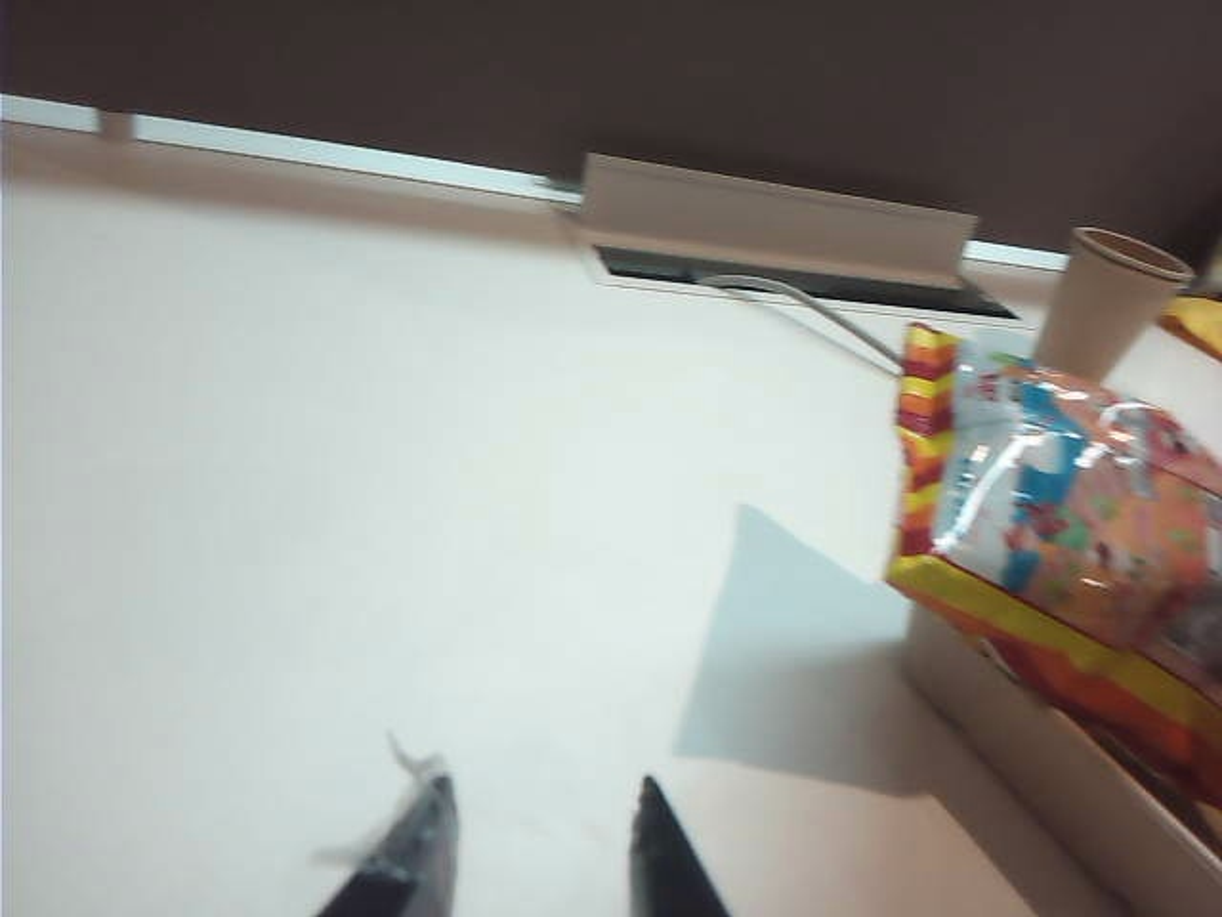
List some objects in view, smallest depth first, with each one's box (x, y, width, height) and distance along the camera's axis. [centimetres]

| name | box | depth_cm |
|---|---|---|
| colorful snack bag | [888, 325, 334, 479] | 24.6 |
| cardboard box | [903, 608, 319, 309] | 25.8 |
| brown paper cup | [1033, 227, 160, 155] | 58.5 |

